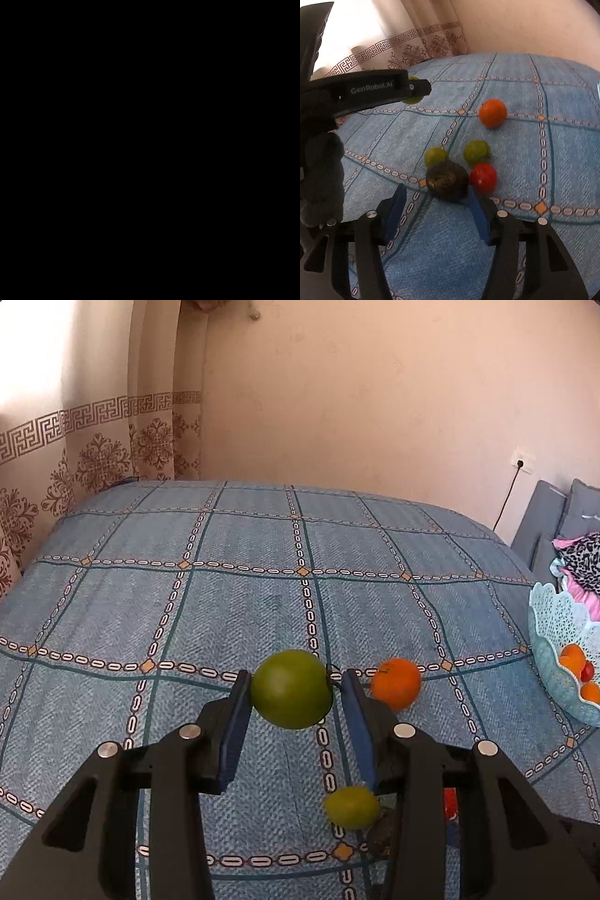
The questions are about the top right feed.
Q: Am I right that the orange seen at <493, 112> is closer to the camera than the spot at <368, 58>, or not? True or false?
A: true
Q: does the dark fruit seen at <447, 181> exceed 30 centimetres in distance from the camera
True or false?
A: false
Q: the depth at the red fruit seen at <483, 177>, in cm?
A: 11.9 centimetres
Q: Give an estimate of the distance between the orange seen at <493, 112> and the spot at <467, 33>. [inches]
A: 45.2 inches
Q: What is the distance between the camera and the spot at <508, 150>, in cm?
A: 15.7 centimetres
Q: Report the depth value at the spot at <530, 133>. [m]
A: 0.162 metres
